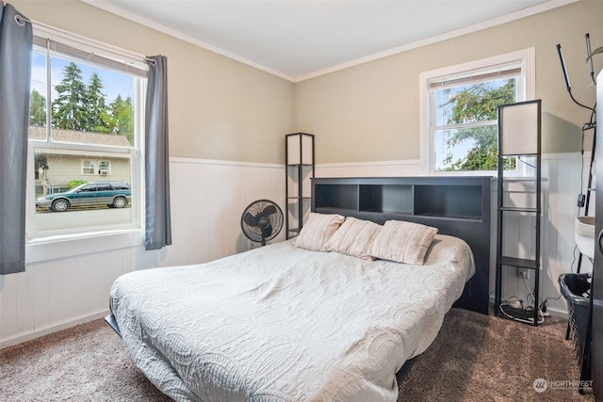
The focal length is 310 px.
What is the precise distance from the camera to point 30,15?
2033 mm

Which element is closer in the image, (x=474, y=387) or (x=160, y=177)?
(x=474, y=387)

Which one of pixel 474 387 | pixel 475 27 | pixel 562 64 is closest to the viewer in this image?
pixel 474 387

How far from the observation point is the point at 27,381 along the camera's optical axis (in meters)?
1.67

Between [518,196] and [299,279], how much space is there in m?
2.01

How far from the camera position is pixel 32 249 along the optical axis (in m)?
2.08

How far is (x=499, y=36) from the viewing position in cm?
262

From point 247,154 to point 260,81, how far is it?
92 centimetres

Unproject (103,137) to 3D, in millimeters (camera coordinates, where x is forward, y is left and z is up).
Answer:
(2461, 1600, 509)

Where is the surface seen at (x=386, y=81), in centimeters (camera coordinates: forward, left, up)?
(326, -91, 128)

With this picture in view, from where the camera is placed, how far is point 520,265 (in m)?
2.31

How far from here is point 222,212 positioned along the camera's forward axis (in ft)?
10.7

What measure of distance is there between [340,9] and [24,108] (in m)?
2.36

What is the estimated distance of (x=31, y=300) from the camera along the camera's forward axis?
2.11 meters

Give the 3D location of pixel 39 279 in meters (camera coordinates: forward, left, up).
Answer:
(2.14, 1.84, -0.55)

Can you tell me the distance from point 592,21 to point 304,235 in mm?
2766

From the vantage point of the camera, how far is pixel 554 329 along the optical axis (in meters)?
2.19

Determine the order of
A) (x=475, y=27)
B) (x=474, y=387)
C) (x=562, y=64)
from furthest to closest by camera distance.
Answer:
(x=475, y=27)
(x=562, y=64)
(x=474, y=387)

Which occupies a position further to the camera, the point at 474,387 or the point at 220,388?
the point at 474,387

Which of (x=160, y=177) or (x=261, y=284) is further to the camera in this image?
(x=160, y=177)

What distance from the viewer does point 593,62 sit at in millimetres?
2246

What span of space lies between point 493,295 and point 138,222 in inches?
127

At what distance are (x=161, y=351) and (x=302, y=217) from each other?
2756 mm
